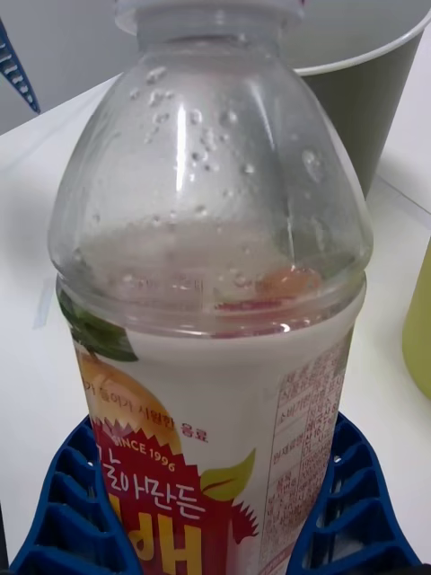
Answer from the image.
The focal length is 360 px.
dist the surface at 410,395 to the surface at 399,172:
12.5 in
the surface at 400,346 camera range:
14.7 in
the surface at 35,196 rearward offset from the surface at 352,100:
13.1 in
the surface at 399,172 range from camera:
19.5 in
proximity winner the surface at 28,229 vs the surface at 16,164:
the surface at 28,229
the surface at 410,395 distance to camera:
13.6 in
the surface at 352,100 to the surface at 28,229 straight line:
19.9 in
